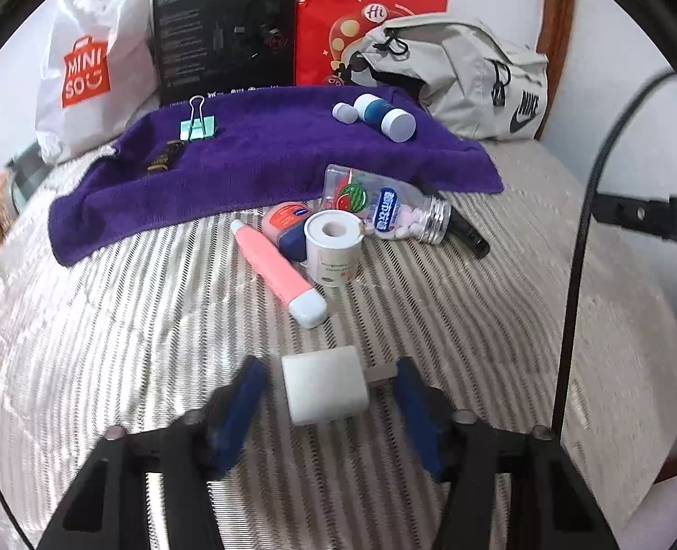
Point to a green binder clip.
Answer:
[199, 127]

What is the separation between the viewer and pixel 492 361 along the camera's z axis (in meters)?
0.131

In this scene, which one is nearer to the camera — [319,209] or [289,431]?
[289,431]

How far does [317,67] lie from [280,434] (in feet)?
1.438

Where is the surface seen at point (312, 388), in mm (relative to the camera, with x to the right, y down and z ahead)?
(-9, 41, 96)

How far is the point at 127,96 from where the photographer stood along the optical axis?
26.1 cm

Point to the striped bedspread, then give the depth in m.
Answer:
[103,339], 0.118 m

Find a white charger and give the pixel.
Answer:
[326,392]

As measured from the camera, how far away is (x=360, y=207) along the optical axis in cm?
16.8

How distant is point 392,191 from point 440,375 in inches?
4.21

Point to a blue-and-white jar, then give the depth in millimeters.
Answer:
(386, 113), 260 millimeters

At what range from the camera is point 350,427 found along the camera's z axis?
107mm

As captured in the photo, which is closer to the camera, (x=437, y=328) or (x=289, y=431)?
(x=289, y=431)

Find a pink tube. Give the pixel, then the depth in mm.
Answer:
(278, 269), 145 mm

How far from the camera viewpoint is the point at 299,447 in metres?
0.100

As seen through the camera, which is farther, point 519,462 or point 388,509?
point 388,509

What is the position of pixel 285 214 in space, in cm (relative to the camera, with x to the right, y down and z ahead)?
(-3.1, -3.6, 16.3)

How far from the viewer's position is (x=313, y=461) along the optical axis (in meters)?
0.096

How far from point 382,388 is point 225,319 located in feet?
0.279

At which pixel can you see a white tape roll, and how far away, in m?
(333, 246), 0.134 m

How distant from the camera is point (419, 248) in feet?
0.593

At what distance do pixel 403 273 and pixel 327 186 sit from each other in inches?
2.74

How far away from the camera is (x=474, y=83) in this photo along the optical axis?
0.265 meters
